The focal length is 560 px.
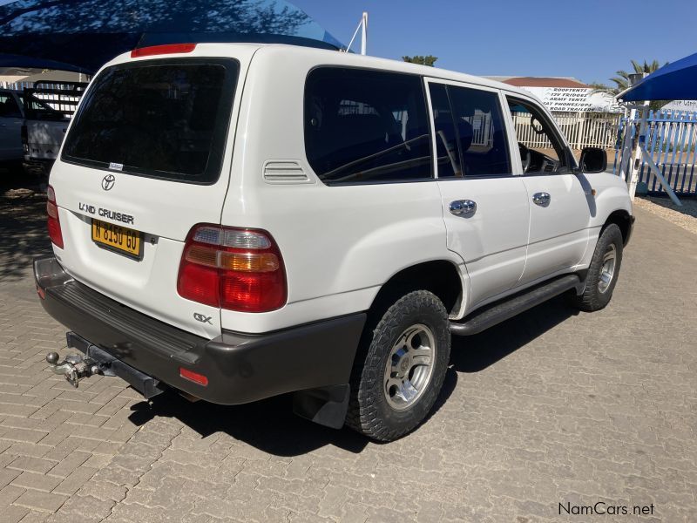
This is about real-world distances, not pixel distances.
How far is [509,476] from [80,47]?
927cm

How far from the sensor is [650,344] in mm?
4668

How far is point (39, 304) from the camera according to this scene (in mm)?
4992

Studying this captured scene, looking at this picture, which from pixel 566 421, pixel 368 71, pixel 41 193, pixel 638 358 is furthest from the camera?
pixel 41 193

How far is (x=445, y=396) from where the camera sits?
3.67 metres

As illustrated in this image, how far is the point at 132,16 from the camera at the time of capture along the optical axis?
916 centimetres

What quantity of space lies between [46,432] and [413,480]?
6.63 ft

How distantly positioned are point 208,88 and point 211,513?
1.91 metres

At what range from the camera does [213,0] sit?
31.7ft

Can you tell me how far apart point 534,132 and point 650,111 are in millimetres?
11319

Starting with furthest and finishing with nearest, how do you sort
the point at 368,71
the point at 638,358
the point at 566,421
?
the point at 638,358, the point at 566,421, the point at 368,71

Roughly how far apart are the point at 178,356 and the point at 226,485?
0.79 meters

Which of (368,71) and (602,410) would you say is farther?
(602,410)

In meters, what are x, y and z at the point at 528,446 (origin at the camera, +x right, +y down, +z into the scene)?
(1.01, 1.04, 3.13)

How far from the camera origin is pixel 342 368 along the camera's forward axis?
8.63 feet

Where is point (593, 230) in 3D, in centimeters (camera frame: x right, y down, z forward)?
(210, -26, 477)

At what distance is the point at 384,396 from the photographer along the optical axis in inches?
116

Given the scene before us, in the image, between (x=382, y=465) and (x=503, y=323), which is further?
(x=503, y=323)

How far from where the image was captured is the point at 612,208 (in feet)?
16.3

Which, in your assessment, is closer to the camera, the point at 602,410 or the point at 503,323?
the point at 602,410

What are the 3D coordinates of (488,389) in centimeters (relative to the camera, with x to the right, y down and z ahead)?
(95, 87, 380)

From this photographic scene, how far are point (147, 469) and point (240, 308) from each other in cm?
118

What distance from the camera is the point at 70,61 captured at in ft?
30.6
